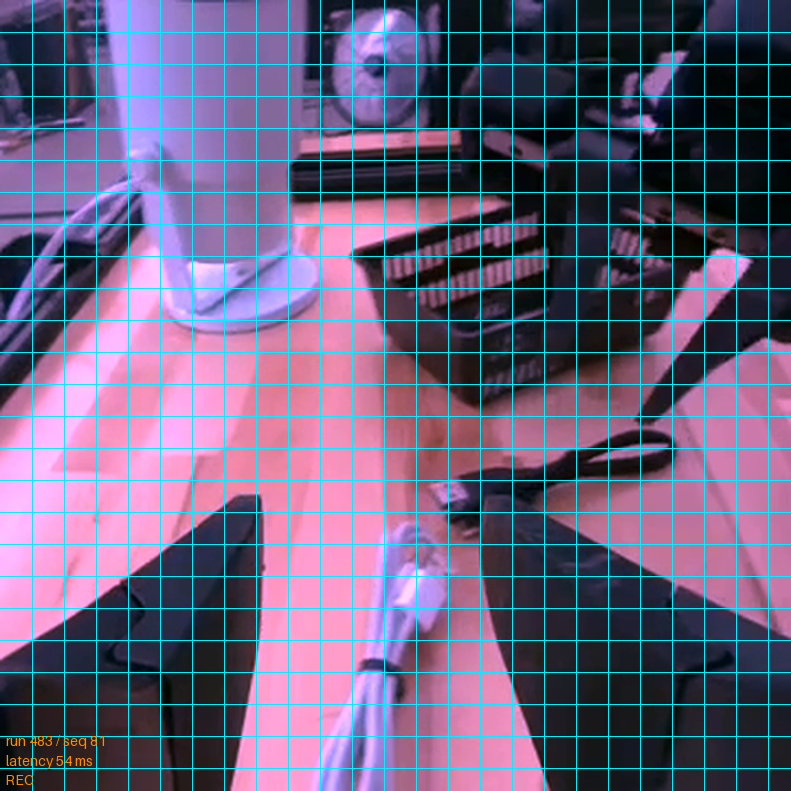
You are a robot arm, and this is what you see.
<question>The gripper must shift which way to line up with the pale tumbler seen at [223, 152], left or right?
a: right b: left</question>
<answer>b: left</answer>
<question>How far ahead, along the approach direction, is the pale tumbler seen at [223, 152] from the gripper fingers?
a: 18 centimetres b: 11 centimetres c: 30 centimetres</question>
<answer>c: 30 centimetres</answer>
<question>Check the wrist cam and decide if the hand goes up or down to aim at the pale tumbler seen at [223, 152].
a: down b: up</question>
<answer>b: up</answer>
